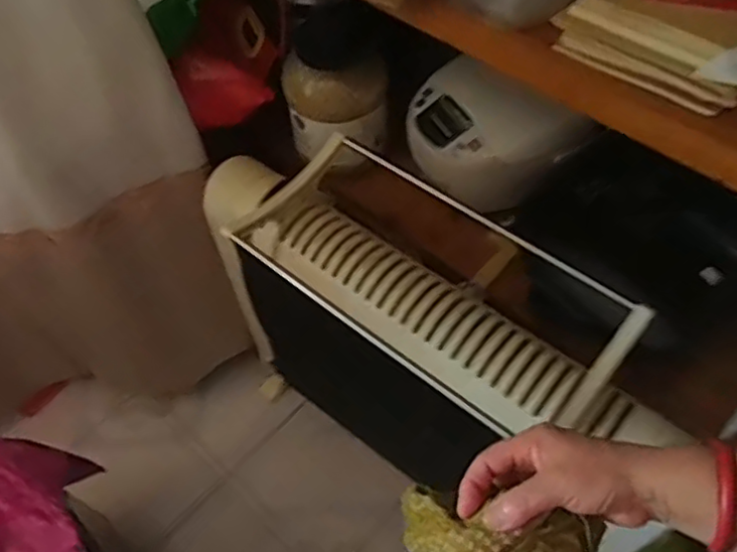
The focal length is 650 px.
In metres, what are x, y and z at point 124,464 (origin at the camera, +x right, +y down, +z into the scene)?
(-0.453, 0.350, 1.209)

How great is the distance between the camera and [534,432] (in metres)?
0.457

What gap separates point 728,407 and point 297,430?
2.550 feet

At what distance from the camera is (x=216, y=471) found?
126.1 cm

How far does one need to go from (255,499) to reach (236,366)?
0.292 m

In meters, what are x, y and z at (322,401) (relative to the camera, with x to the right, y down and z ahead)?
(-0.090, 0.247, 1.285)

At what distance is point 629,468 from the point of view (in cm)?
42.2

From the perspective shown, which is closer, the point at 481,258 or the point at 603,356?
the point at 603,356

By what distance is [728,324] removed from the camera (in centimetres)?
86.8

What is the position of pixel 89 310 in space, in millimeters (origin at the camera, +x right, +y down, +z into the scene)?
(-491, 61, 1147)

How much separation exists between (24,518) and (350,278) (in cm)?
50.2

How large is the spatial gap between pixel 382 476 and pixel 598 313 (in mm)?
614

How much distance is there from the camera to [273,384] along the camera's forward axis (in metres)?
1.365

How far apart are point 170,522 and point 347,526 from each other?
0.328 meters

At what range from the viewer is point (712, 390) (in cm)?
92.8

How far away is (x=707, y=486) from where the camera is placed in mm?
407

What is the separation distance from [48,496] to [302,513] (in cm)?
52.6

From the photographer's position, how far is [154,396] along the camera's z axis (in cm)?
135.6

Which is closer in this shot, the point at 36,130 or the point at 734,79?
the point at 734,79

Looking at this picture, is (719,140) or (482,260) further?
(482,260)

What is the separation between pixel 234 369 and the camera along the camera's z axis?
4.622 feet

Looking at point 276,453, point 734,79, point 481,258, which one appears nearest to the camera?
point 734,79

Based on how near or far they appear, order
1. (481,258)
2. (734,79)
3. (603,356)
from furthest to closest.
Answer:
1. (481,258)
2. (603,356)
3. (734,79)
